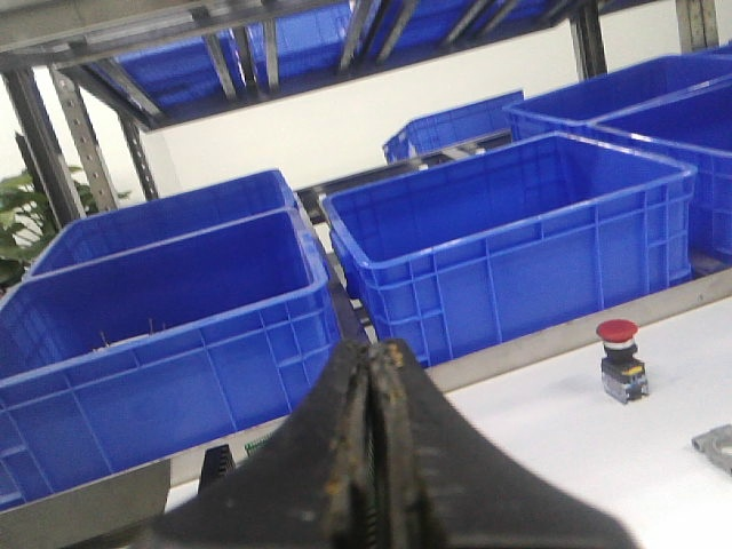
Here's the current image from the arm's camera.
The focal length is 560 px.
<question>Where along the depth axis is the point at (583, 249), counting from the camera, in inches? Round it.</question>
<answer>roughly 27 inches</answer>
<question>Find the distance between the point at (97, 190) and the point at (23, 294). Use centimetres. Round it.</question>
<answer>roughly 90 centimetres</answer>
